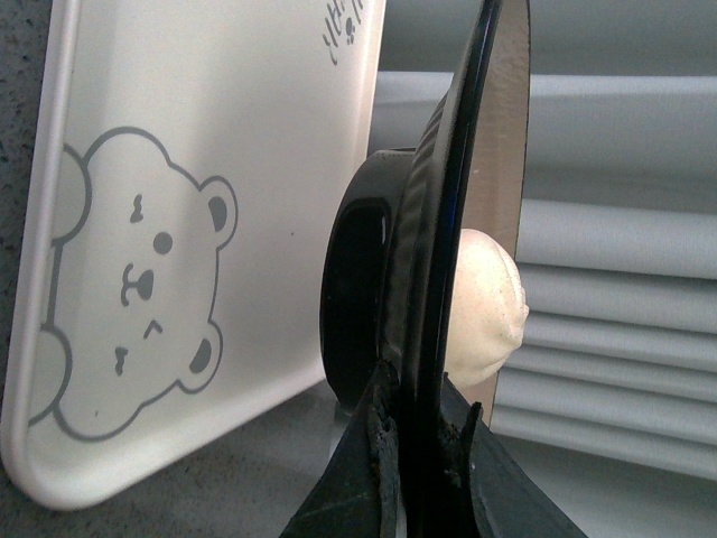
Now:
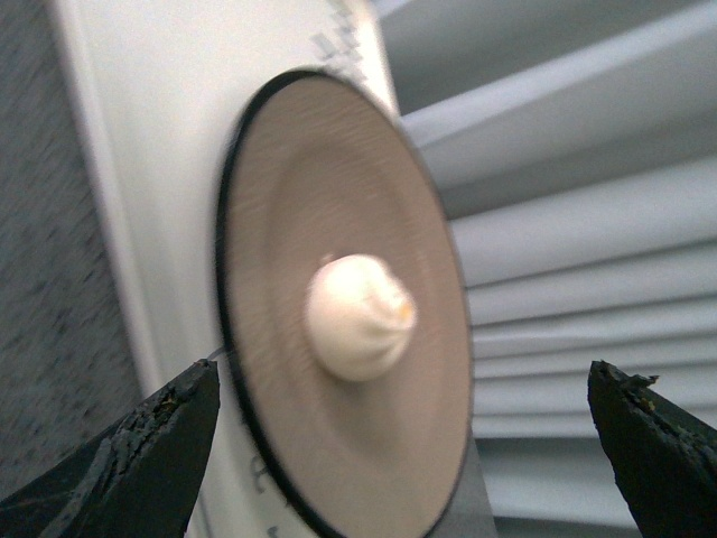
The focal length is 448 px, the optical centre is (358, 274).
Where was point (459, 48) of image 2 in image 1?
[450, 33]
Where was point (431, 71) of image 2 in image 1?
[418, 43]
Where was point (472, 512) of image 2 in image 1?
[310, 465]
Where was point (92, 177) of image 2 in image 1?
out of view
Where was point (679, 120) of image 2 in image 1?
[604, 166]
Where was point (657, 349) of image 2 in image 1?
[524, 354]
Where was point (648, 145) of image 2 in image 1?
[574, 179]
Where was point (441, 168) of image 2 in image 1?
[396, 133]
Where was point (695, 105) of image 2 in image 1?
[620, 158]
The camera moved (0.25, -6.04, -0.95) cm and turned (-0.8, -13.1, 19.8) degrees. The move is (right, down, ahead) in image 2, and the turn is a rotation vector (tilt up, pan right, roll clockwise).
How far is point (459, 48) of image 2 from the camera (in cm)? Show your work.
In image 1: (450, 33)
Lens distortion: small
With the camera's turn undone = (450, 33) rotated by (0.8, 13.1, -19.8) degrees = (466, -24)
Parallax in y = -24 - 48 = -72 px
Pixels from centre = -24 - 274 = -298 px
Depth = (focal length * move down - pixels from centre * move ahead) / parallax = (448 * (-6.04) - (-298) * (-0.95)) / (-72) = (-2705.92 - 283.1) / (-72) = -2989.02 / (-72) = 41.5 cm
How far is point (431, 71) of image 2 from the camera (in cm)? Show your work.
In image 1: (418, 43)
Lens distortion: small
With the camera's turn undone = (418, 43) rotated by (0.8, 13.1, -19.8) degrees = (437, 1)
Parallax in y = 1 - 71 = -70 px
Pixels from centre = 1 - 274 = -273 px
Depth = (focal length * move down - pixels from centre * move ahead) / parallax = (448 * (-6.04) - (-273) * (-0.95)) / (-70) = (-2705.92 - 259.35) / (-70) = -2965.27 / (-70) = 42.4 cm
